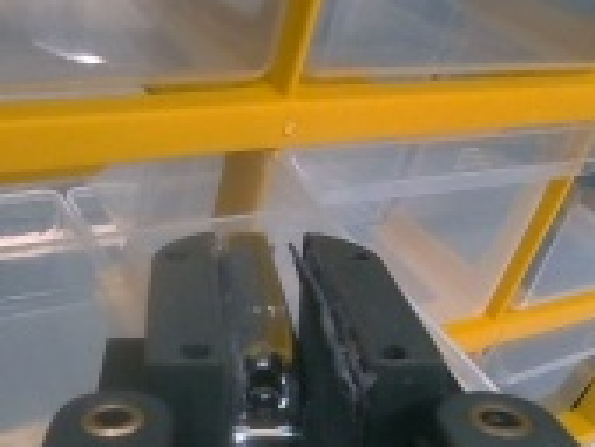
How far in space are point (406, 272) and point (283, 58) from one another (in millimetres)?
106

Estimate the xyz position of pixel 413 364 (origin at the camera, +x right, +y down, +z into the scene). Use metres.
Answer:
(0.011, 0.014, 0.080)

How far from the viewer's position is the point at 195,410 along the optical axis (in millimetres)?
80

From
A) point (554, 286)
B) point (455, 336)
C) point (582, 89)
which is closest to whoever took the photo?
point (582, 89)

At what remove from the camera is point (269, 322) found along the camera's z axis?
0.094 meters

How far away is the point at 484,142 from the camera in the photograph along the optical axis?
21.9 cm

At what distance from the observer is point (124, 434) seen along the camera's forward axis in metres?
0.069

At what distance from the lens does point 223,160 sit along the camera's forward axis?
176 mm

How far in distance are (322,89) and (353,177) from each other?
0.029 metres

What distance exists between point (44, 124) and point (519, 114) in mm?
134

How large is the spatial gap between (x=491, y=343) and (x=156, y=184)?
0.558 ft

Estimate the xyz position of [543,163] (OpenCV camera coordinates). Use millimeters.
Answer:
(71, -17, 238)

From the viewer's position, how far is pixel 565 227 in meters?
0.284

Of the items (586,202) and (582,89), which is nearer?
(582,89)

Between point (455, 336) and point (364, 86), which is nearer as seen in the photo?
point (364, 86)

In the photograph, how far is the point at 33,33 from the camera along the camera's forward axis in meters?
0.137

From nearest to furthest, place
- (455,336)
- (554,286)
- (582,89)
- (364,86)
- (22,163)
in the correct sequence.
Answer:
(22,163) → (364,86) → (582,89) → (455,336) → (554,286)

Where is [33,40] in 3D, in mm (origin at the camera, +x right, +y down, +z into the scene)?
(-49, -34, 138)

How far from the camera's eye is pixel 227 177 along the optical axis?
18.0 centimetres

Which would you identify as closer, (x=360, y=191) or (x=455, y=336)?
(x=360, y=191)

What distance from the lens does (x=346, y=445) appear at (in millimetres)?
82

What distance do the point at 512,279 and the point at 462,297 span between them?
0.062 feet

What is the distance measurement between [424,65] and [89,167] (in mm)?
91
